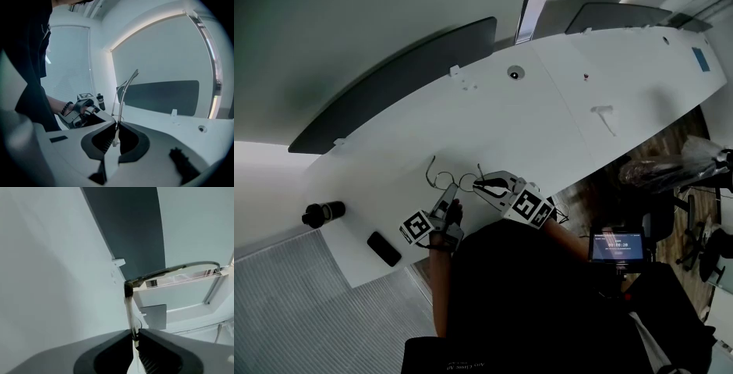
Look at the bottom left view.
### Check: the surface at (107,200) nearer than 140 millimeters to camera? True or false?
False

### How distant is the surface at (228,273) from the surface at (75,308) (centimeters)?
127.3 centimeters

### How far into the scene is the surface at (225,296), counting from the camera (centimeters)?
74.1 centimeters

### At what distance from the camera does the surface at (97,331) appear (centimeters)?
28.1 centimeters

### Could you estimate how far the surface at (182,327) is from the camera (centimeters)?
145.0 centimeters

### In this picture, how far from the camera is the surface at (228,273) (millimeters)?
655 millimeters

